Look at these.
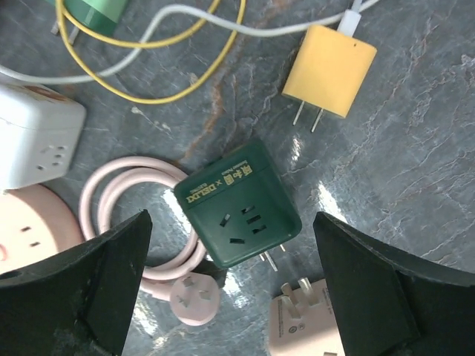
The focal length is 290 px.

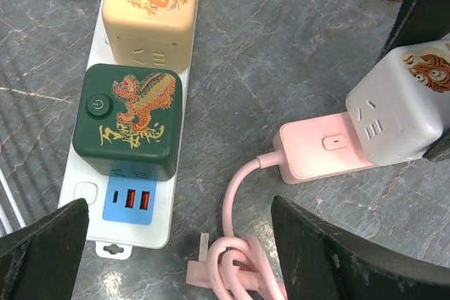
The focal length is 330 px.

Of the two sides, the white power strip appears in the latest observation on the left.
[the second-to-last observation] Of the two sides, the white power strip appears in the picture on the left.
